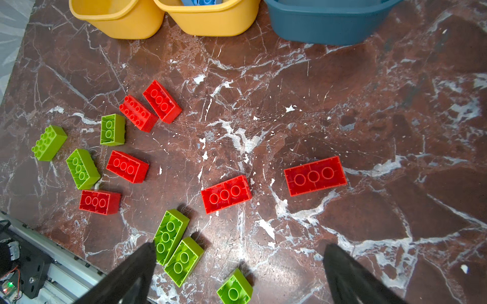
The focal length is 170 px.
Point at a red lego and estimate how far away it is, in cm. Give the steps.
Position in the image: (322, 174)
Edges: (287, 184), (342, 169)
Apparent size = √((342 - 287)² + (184 - 169)²) = 57 px
Real size ≈ 6.4 cm
Depth = focal length · real size / apparent size = 170 · 6.4 / 57 = 19.1 cm
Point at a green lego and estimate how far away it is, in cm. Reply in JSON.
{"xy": [46, 148], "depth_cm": 34.2}
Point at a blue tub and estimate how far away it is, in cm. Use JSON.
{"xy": [337, 22], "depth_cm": 19.2}
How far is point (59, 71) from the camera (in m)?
0.391
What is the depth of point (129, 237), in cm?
28.7
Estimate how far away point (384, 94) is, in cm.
21.5
